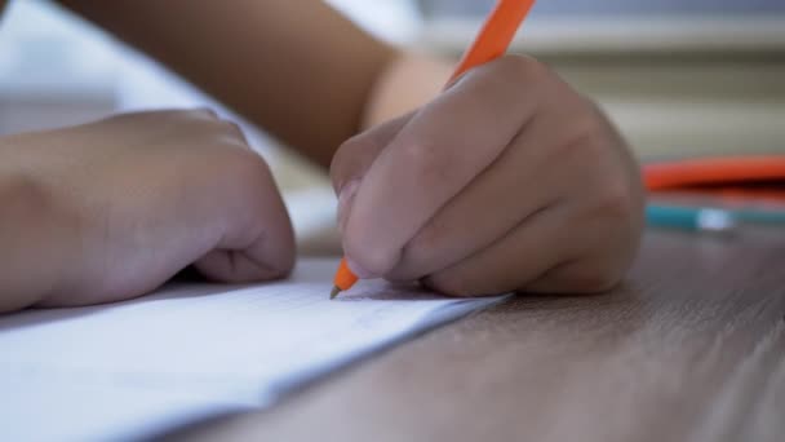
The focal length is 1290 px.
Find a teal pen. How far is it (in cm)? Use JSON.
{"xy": [690, 219], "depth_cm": 46.4}
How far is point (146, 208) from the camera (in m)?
0.27
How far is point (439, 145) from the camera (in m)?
0.26
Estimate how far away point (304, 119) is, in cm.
47.2
